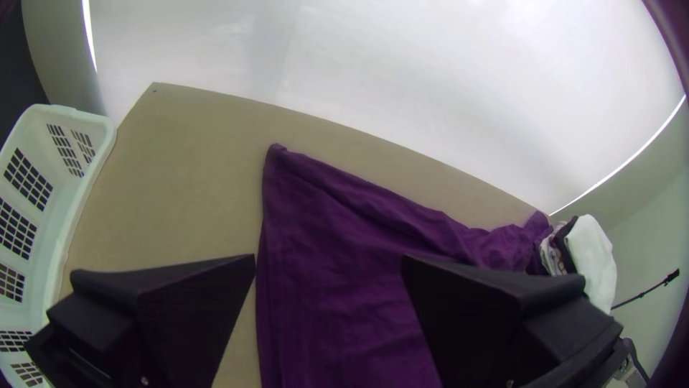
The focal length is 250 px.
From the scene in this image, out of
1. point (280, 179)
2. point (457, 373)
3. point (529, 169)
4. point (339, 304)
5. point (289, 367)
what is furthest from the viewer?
point (529, 169)

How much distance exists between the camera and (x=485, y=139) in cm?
55.9

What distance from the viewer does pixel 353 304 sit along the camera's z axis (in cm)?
28.7

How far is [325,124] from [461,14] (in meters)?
0.346

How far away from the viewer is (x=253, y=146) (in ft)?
1.196

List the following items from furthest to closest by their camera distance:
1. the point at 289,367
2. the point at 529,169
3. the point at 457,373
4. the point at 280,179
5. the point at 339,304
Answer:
1. the point at 529,169
2. the point at 280,179
3. the point at 339,304
4. the point at 289,367
5. the point at 457,373

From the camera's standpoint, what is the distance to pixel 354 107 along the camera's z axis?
0.544 m

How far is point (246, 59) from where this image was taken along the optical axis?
45.2cm

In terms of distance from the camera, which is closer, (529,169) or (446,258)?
(446,258)

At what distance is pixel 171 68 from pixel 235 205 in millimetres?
449

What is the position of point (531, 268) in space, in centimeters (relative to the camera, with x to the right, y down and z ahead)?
(49.1, 16.7, 42.7)

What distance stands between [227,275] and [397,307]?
0.927 feet

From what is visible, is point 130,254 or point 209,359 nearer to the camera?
point 209,359

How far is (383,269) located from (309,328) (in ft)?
0.421

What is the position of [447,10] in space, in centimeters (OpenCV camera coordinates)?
(21.7, -34.0, 31.1)

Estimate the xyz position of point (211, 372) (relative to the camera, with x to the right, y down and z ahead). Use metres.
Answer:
(-0.040, 0.060, 0.063)

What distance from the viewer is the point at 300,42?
41.4 centimetres

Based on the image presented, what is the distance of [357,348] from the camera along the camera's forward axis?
26.4 centimetres

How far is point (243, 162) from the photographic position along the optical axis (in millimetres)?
346

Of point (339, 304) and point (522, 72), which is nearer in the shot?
point (339, 304)

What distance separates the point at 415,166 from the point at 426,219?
4.79 inches

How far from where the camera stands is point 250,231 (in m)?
0.305

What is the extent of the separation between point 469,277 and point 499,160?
0.744 meters
